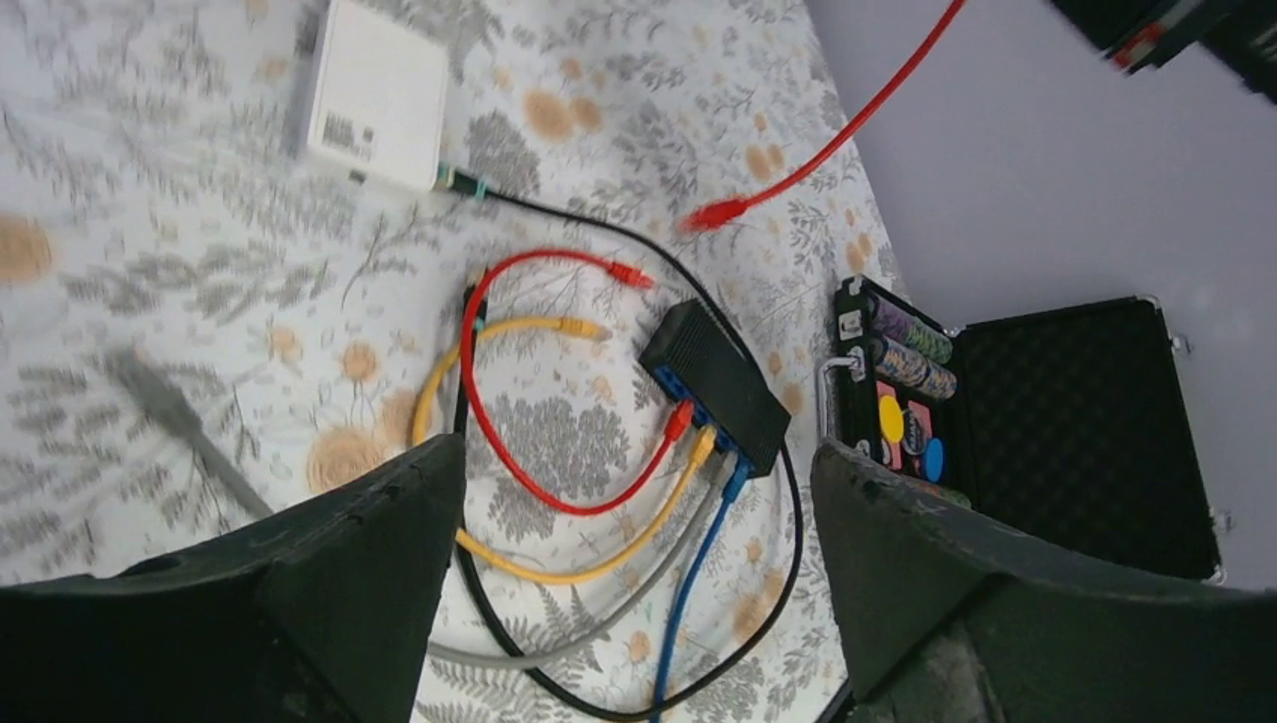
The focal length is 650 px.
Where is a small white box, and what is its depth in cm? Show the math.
Location: (378, 74)
Edges: (310, 84), (443, 106)
Apparent size = √((443 - 310)² + (106 - 84)²) = 135 px
Real size ≈ 7.4 cm
Depth = focal length × real size / apparent size = 650 × 7.4 / 135 = 35.6 cm
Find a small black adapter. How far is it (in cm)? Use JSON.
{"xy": [693, 362], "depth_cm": 48.4}
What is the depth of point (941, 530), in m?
0.090
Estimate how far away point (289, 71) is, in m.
0.351
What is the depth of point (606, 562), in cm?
41.3
